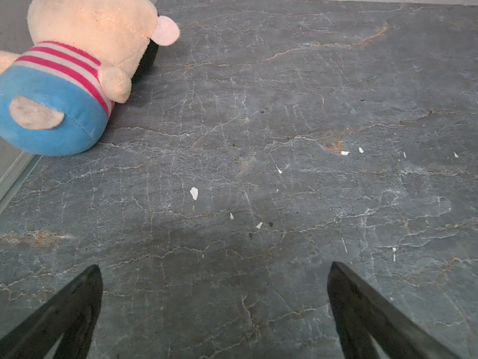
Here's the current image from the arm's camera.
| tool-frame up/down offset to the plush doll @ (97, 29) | up 8.7 centimeters |
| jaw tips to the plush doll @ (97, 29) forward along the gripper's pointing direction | 15.2 centimeters |
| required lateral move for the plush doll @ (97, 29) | left |
